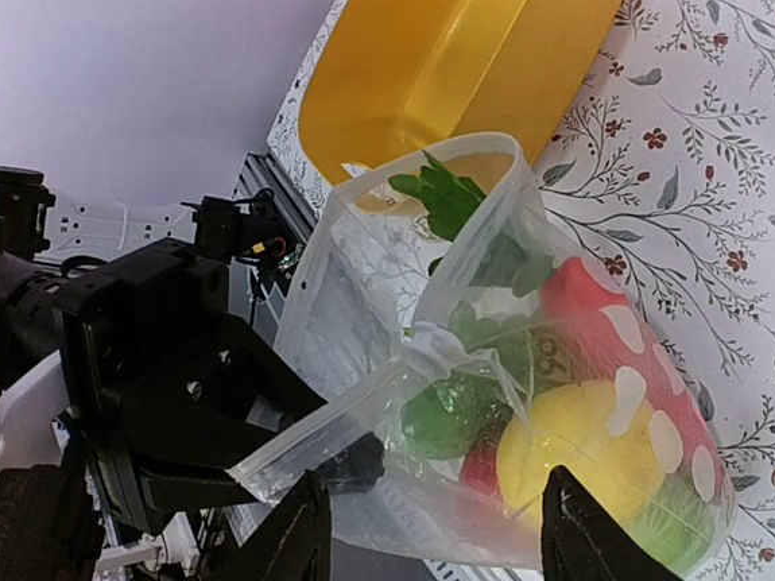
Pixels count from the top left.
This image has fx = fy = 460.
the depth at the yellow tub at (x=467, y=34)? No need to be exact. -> 430 millimetres.
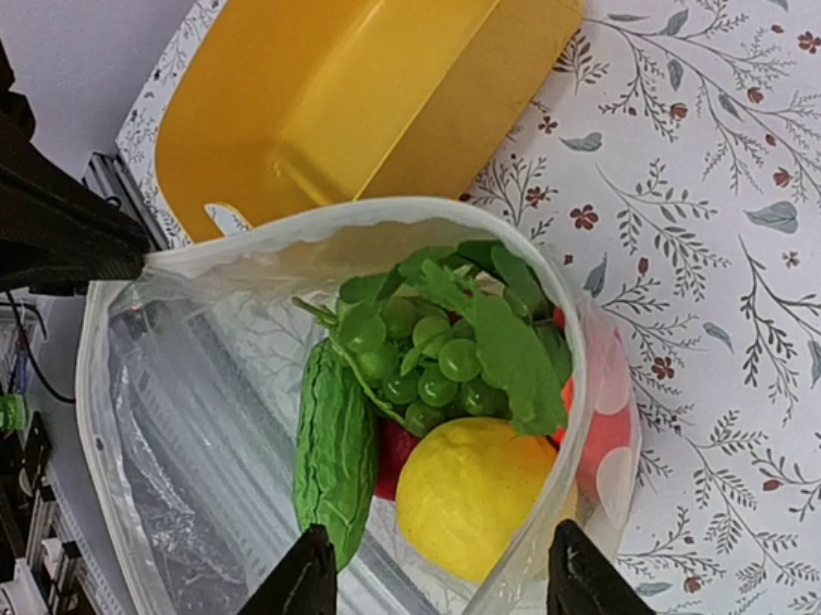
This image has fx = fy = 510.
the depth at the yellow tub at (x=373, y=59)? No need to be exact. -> 391 millimetres.
